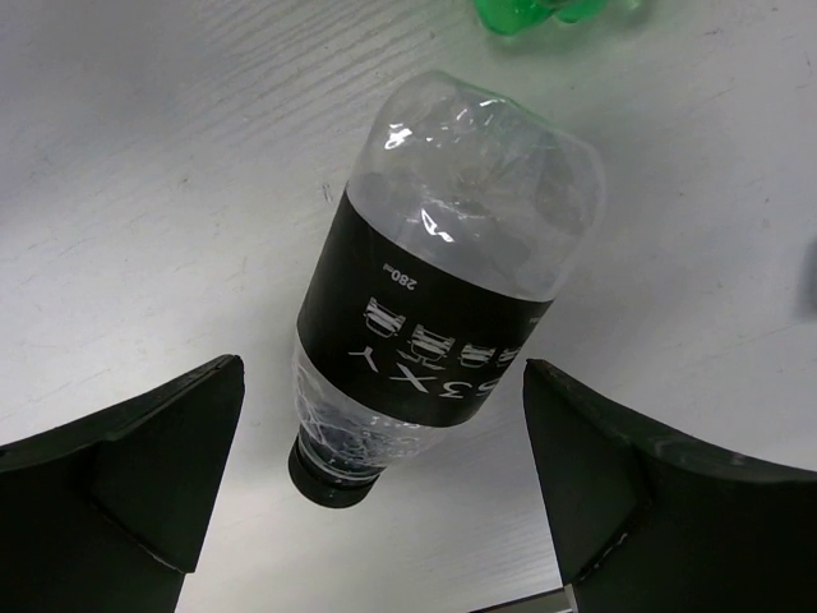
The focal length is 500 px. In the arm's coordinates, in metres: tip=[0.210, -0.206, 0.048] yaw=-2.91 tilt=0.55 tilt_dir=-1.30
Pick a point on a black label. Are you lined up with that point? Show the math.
Black label: pixel (410, 339)
Going straight down, the gripper lands at: (380, 367)
Gap right in the image ≈ 0.009 m
Gap up in the image ≈ 0.020 m
Image right, in the arm's axes = (cos(yaw), sin(yaw)) = (cos(-2.91), sin(-2.91)) = (-0.973, -0.230)
Image up, in the arm's axes = (-sin(yaw), cos(yaw)) = (0.230, -0.973)
Move = gap right * image right + gap up * image up = 0.009 * (-0.973, -0.230) + 0.020 * (0.230, -0.973) = (-0.004, -0.022) m
Goal = tip + move = (0.210, -0.206) + (-0.004, -0.022) = (0.206, -0.228) m
Distance to move = sqrt((-0.004)^2 + (-0.022)^2) = 0.022 m
Lined up (within 0.02 m)? 0.022 >= 0.02, so no
